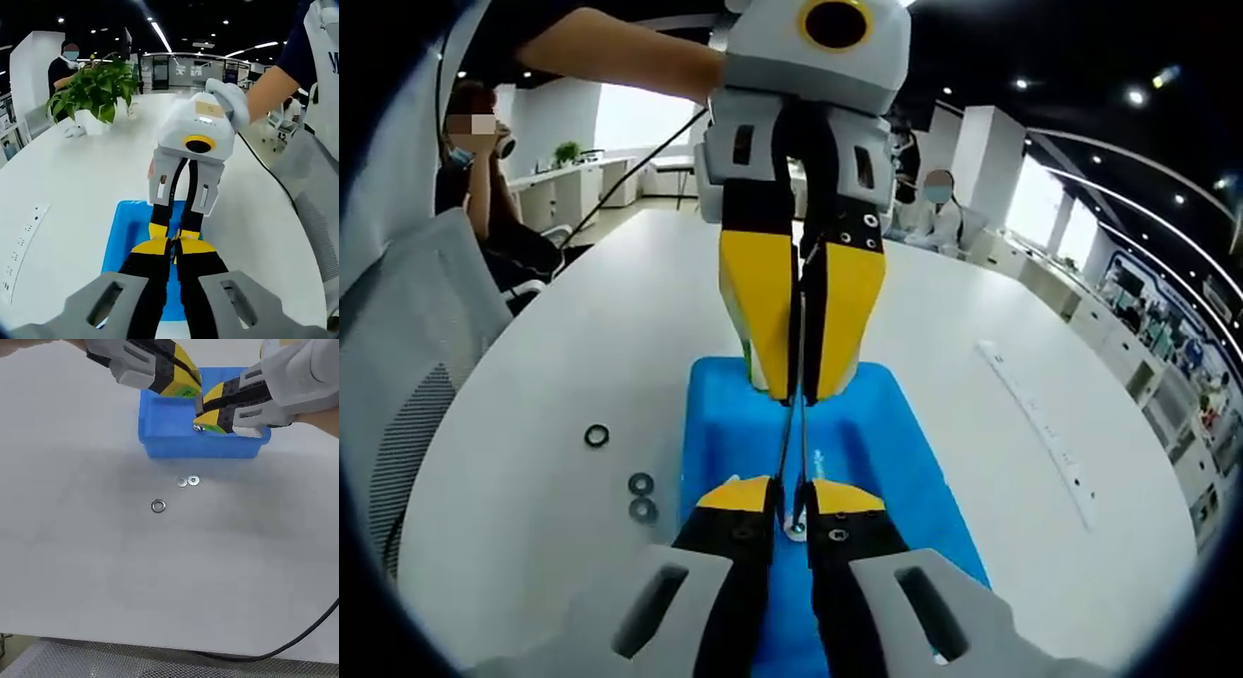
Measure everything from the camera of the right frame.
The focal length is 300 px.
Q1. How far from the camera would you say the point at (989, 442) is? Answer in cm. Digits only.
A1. 21.4

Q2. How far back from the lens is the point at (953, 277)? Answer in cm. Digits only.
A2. 58.9

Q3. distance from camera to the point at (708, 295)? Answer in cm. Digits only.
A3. 32.5

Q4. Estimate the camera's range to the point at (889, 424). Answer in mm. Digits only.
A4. 172

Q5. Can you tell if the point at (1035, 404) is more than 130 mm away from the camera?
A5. yes

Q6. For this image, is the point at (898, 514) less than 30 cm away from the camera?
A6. yes

